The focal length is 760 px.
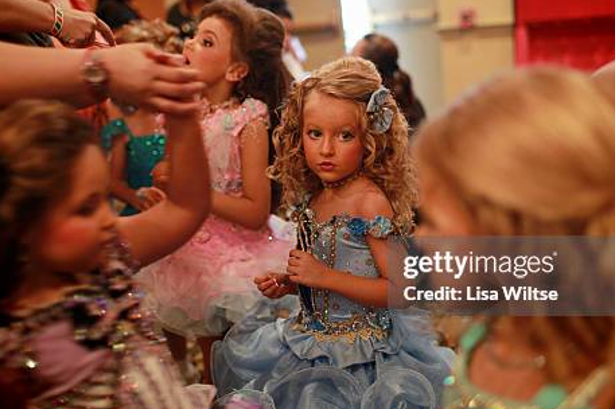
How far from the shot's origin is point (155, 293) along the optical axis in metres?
1.44

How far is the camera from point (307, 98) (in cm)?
117

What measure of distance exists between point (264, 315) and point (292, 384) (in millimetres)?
219

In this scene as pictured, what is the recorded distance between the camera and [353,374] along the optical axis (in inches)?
45.3

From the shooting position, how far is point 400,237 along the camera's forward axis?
3.71 feet

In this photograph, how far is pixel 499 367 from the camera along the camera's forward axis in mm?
710

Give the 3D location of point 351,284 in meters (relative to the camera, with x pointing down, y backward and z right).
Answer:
(0.12, -1.14, 0.07)

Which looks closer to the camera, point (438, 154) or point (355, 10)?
point (438, 154)

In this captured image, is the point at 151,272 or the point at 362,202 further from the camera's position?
the point at 151,272

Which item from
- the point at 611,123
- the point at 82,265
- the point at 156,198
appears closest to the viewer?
the point at 611,123

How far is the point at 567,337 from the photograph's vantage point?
65 cm

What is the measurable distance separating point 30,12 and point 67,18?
66 millimetres

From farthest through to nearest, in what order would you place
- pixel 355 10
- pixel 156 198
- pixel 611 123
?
1. pixel 355 10
2. pixel 156 198
3. pixel 611 123

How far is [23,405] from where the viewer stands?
75cm

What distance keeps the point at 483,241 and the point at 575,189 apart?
94 mm

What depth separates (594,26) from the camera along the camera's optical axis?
1051 millimetres

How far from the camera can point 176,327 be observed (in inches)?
56.4

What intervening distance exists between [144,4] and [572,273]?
272 cm

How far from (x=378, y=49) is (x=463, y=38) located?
0.27 metres

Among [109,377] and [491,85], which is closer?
[491,85]

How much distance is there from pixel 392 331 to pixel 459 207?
1.93 ft

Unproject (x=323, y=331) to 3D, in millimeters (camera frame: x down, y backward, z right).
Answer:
(200, -1206, 25)

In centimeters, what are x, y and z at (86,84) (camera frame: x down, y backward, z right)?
(-12, -76, -22)
